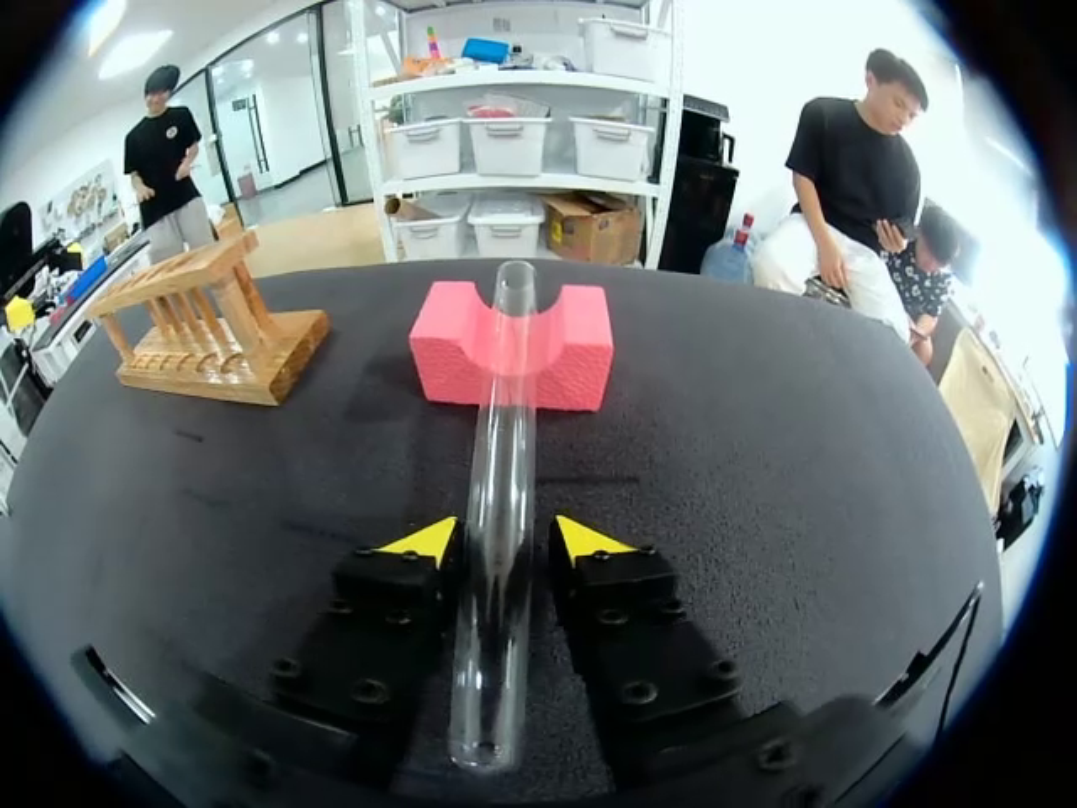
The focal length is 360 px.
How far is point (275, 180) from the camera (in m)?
3.078
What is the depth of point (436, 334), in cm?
13.7
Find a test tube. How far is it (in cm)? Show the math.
Location: (500, 507)
Edges: (466, 515), (533, 520)
Size in pixels = √((533 - 466)² + (520 - 515)²) = 67 px
Actual size ≈ 2.1 cm
Distance from the camera = focal length × actual size / size in pixels = 360 × 2.1 / 67 = 11.3 cm
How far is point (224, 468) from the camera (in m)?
0.130
